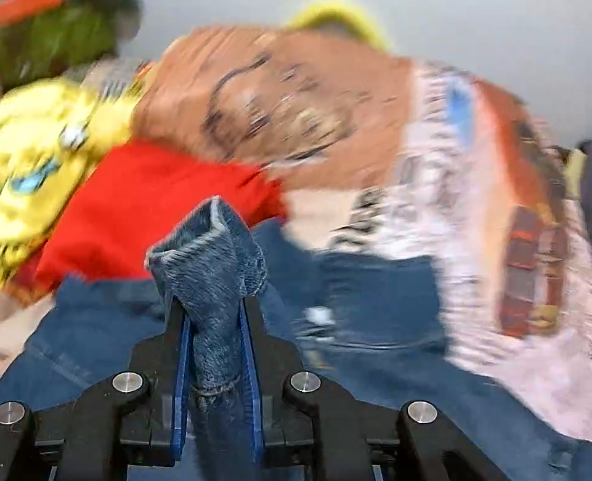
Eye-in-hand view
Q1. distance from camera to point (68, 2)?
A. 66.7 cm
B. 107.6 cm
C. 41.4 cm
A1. B

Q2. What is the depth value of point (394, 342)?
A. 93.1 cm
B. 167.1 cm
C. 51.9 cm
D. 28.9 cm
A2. D

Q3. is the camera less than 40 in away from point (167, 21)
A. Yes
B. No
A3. B

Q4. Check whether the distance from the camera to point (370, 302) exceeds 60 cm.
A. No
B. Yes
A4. A

